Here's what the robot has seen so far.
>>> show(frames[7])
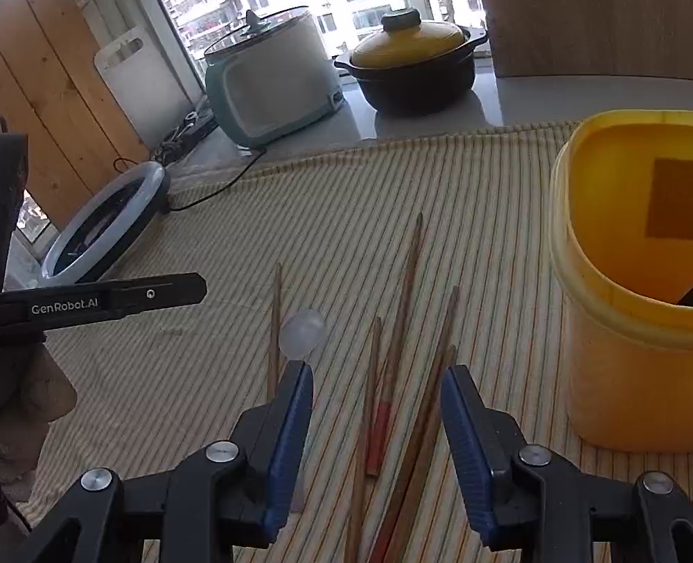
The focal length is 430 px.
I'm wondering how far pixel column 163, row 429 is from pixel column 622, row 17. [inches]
25.8
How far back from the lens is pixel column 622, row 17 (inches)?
14.5
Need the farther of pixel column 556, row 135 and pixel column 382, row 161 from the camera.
pixel column 382, row 161
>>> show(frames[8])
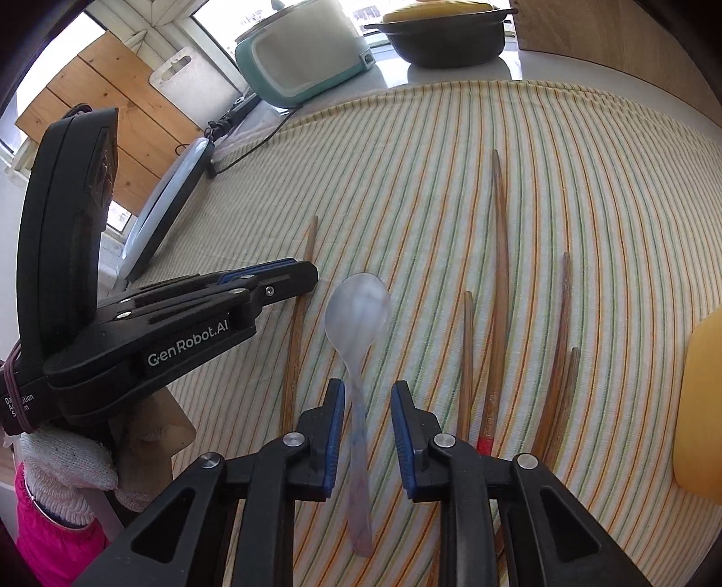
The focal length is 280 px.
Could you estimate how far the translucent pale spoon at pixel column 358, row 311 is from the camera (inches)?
5.9
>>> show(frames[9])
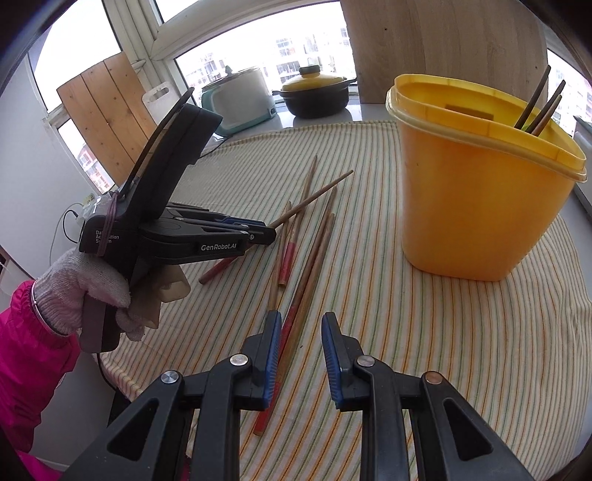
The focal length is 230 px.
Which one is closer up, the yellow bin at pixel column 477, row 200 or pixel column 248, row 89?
yellow bin at pixel column 477, row 200
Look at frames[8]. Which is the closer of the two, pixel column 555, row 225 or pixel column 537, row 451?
pixel column 537, row 451
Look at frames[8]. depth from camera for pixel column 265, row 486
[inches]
2.2
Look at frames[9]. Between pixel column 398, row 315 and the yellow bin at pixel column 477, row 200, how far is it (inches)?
4.2
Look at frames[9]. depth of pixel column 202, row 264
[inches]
9.8
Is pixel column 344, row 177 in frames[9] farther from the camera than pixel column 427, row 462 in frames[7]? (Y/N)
Y.
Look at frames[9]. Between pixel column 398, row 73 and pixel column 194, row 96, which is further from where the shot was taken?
pixel column 194, row 96
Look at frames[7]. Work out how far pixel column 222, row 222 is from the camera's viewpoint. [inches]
18.0
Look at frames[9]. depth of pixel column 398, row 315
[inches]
6.5
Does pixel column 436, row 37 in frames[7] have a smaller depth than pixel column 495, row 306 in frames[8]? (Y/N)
N.
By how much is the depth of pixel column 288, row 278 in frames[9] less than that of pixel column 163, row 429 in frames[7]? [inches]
3.3
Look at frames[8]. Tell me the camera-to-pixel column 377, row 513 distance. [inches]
4.2
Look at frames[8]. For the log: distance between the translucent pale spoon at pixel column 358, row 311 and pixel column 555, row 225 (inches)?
4.8
